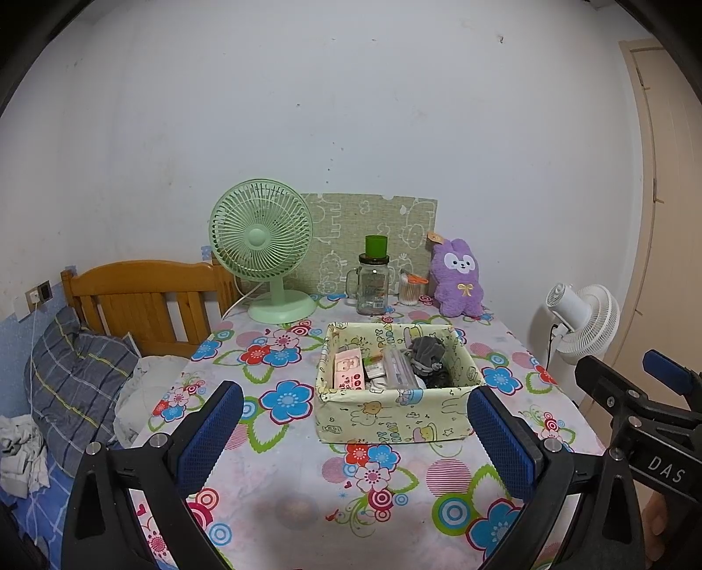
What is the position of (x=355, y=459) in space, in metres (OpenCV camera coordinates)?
(0.002, 0.188, 0.295)

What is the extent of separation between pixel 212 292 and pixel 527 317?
1.082m

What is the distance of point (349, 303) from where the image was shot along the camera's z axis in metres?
0.723

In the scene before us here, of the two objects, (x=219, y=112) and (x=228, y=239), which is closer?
(x=228, y=239)

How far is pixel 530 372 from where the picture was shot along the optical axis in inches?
17.32

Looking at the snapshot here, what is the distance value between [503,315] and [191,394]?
92.1cm

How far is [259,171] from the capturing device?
633mm

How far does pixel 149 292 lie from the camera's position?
722 millimetres

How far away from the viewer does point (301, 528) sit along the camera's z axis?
0.670 feet

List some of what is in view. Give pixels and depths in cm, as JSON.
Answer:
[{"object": "bed", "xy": [132, 303], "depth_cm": 73.2}, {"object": "patterned board", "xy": [373, 224], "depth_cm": 71.1}, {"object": "green fan", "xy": [263, 246], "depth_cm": 49.3}, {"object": "grey soft toy", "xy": [428, 353], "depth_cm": 36.0}, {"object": "white fan", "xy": [584, 320], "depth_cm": 62.8}, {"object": "pink packet", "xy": [349, 371], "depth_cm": 35.7}]

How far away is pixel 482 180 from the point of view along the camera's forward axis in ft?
2.156

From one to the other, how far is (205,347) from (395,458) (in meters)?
0.427

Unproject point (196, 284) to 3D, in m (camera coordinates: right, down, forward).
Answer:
(-0.475, -0.066, 0.719)

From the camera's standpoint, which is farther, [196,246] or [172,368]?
[196,246]

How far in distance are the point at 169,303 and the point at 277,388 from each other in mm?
629

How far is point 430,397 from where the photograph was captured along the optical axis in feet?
0.892

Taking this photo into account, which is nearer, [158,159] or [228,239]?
[228,239]

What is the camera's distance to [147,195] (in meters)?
0.619
